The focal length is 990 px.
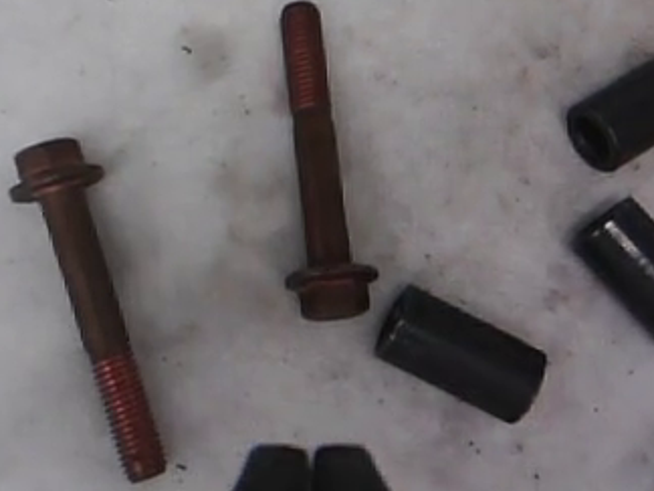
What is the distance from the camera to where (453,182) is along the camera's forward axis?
0.774 ft

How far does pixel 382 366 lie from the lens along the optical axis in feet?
0.739

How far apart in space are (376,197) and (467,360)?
4.5 cm

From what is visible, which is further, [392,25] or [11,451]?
[392,25]

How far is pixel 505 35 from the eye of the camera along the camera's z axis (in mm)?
245

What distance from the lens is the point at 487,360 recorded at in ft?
0.701

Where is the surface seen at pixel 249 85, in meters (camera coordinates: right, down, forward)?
(-0.018, -0.038, 0.233)

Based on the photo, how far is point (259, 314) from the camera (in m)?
0.223

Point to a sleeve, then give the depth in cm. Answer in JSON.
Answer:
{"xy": [461, 354], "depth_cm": 21.3}

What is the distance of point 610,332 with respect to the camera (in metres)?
0.234

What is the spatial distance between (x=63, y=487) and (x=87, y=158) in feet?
0.237

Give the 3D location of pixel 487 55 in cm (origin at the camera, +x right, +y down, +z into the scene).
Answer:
(3.9, -4.6, 24.3)

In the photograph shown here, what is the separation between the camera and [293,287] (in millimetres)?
216

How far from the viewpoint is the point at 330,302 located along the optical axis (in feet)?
0.698

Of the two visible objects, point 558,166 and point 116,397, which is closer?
point 116,397

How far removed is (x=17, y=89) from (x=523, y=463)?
142 mm

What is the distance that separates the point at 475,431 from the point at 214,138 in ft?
0.292
